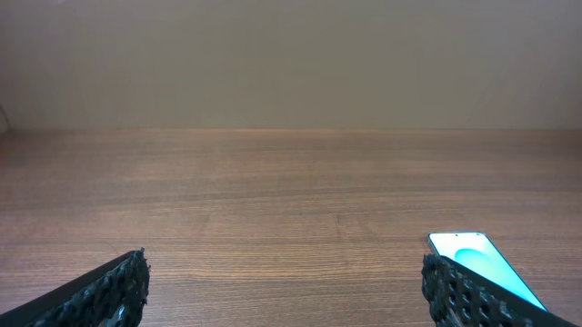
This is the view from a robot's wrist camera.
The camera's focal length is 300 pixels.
Prompt: left/right distance from the fingertips to the phone
Answer in centimeters. Tell me briefly.
Response: Around 19.9 cm to the right.

Prompt: Distance of the phone from the lens (centimeters)? Answer in a sentence.
Response: Its depth is about 32.9 cm.

